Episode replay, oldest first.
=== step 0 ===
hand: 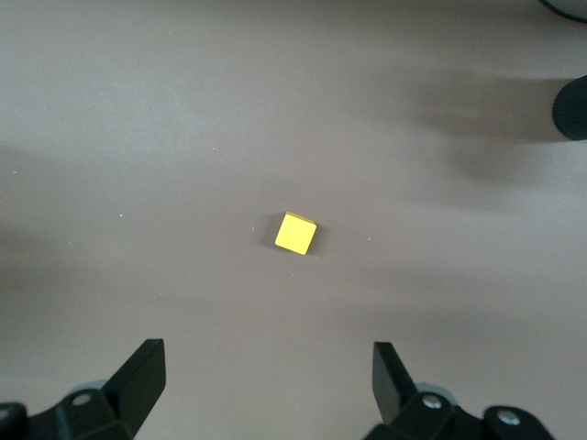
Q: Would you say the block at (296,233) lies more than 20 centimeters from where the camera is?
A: Yes
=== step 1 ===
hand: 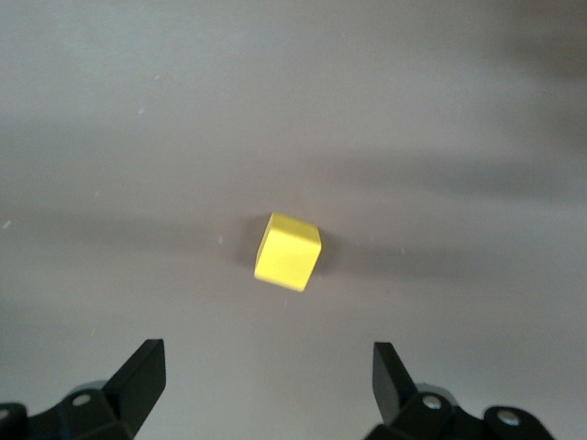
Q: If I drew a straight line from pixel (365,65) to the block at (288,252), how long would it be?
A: Approx. 18.2 centimeters
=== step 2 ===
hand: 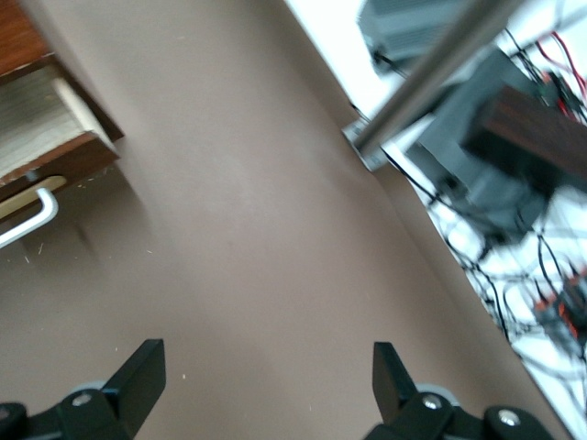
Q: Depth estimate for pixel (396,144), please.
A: Approx. 50.9 centimeters
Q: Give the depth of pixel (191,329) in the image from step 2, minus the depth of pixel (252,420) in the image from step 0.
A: -11.1 centimeters
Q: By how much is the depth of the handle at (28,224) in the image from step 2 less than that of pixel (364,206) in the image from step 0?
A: 21.6 centimeters
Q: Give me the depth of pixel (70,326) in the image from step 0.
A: Approx. 61.8 centimeters
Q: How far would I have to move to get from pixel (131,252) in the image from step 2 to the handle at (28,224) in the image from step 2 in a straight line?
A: Approx. 17.1 centimeters
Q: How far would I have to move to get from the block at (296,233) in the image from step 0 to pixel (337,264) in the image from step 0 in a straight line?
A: Approx. 10.3 centimeters
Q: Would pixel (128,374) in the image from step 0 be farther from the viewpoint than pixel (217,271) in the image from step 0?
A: No
